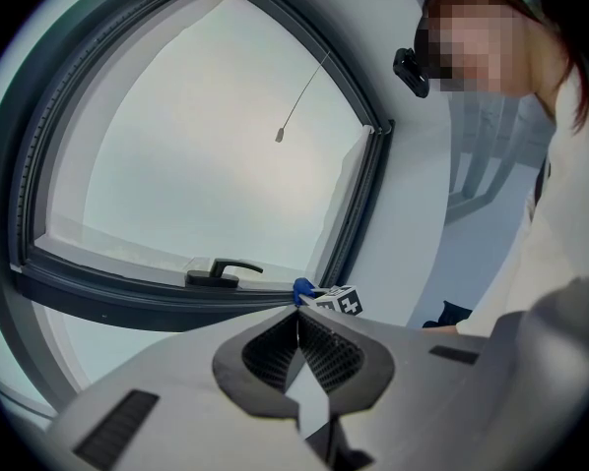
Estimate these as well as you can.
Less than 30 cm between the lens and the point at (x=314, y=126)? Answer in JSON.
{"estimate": false}
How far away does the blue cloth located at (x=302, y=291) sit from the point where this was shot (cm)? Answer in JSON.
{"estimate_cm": 43.2}
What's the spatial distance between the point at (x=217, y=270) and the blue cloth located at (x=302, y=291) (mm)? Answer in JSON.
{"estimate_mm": 251}
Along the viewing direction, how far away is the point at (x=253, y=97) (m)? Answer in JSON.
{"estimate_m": 0.264}
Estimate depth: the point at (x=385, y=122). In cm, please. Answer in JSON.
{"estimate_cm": 47.6}
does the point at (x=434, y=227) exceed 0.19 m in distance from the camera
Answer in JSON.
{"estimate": true}
